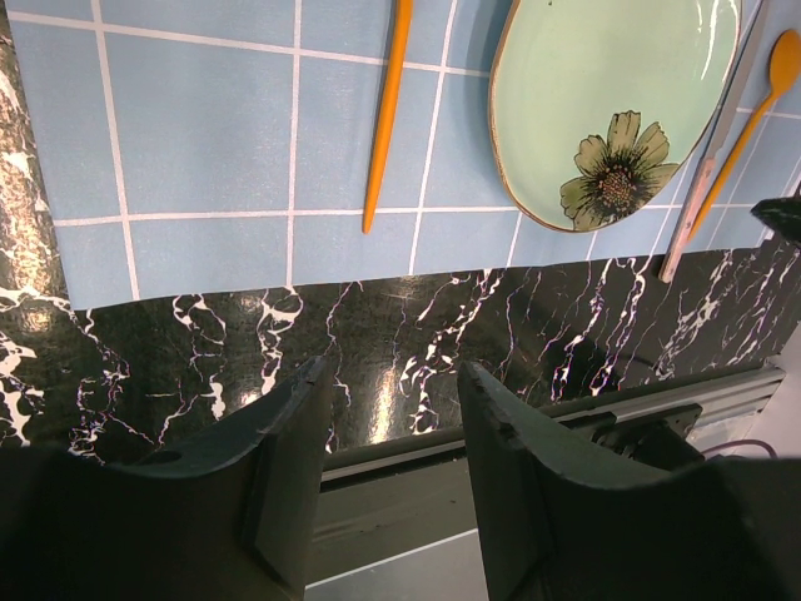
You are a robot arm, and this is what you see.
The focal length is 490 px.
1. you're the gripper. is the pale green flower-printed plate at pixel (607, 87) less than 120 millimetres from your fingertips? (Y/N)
N
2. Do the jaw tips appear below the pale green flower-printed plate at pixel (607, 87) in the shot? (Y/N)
Y
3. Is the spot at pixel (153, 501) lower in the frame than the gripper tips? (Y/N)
Y
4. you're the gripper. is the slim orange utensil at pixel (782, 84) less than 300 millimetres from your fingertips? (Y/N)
N
